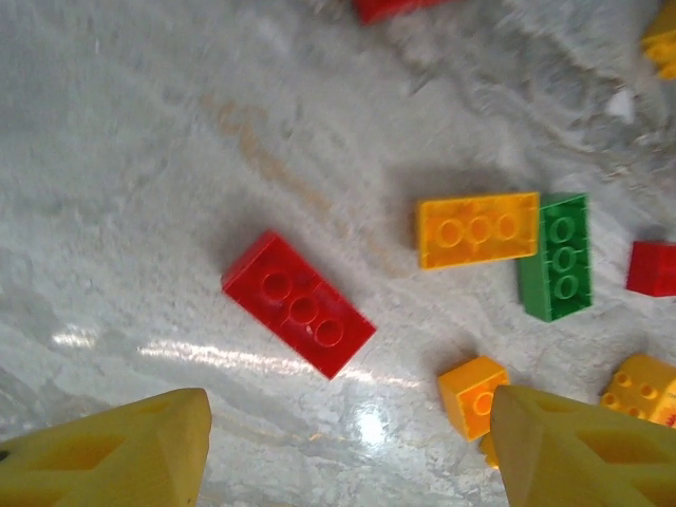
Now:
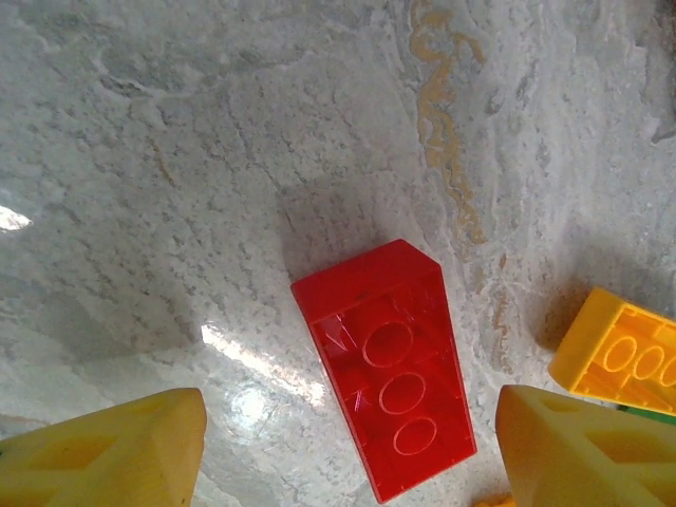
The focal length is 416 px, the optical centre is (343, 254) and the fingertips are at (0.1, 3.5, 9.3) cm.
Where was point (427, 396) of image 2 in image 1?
[321, 306]
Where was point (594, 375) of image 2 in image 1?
[438, 253]
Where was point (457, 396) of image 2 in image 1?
[340, 300]
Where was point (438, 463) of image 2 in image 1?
[354, 344]
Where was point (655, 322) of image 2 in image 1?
[464, 203]
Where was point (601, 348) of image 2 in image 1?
[429, 235]
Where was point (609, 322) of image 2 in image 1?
[422, 218]
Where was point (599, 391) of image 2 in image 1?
[449, 261]
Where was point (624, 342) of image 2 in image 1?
[448, 224]
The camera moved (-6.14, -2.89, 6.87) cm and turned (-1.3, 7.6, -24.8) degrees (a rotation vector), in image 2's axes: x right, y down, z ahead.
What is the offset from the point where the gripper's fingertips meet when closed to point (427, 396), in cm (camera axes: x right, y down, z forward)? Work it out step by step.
Match in image 1: (321, 306)
Lens distortion: small
Corrected for the turn = (321, 306) rotated by (1.3, -7.6, 24.8) degrees = (249, 271)
Parallax in x = 249 - 427 = -178 px
Pixels from centre = 249 - 343 = -94 px
Depth = (focal length * move right - pixels from centre * move ahead) / parallax = (416 * (-6.14) - (-94) * 6.87) / (-178) = (-2554.24 - (-645.78)) / (-178) = -1908.46 / (-178) = 10.7 cm
Right of the camera = (x - centre x) * depth / focal length = (427 - 343) * 10.7 / 416 = 2.2 cm
Down from the camera = (y - centre y) * depth / focal length = (396 - 254) * 10.7 / 416 = 3.7 cm
Offset = (right, down, depth) - fingertips = (2.2, 3.7, 10.7) - (0.1, 3.5, 9.3) = (2.1, 0.2, 1.4) cm
Between the fingers? maybe
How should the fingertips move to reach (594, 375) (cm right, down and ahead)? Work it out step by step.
Match in image 1: (438, 253)
Lens distortion: small
Corrected for the turn = (438, 253) rotated by (1.3, -7.6, 24.8) degrees = (377, 271)
Parallax in x = 377 - 594 = -217 px
Pixels from centre = 377 - 343 = 34 px
Depth = (focal length * move right - pixels from centre * move ahead) / parallax = (416 * (-6.14) - 34 * 6.87) / (-217) = (-2554.24 - 233.58) / (-217) = -2787.82 / (-217) = 12.8 cm
Right of the camera = (x - centre x) * depth / focal length = (594 - 343) * 12.8 / 416 = 7.7 cm
Down from the camera = (y - centre y) * depth / focal length = (375 - 254) * 12.8 / 416 = 3.7 cm
Offset = (right, down, depth) - fingertips = (7.7, 3.7, 12.8) - (0.1, 3.5, 9.3) = (7.6, 0.2, 3.5) cm
Between the fingers? no
